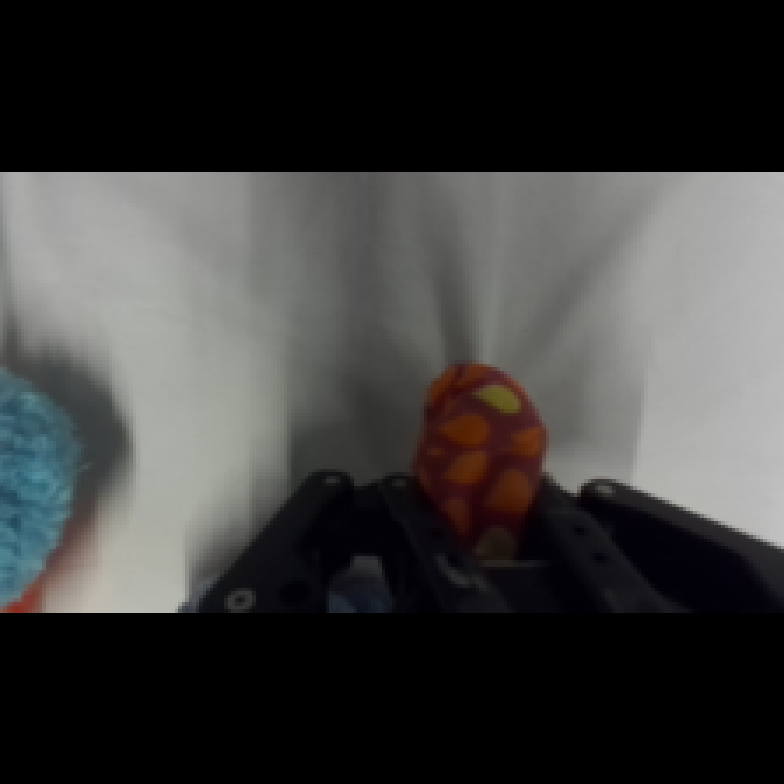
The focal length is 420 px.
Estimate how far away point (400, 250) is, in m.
0.150
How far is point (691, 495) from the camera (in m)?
0.173
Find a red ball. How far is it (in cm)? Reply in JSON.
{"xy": [477, 449], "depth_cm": 10.8}
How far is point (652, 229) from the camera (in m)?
0.155
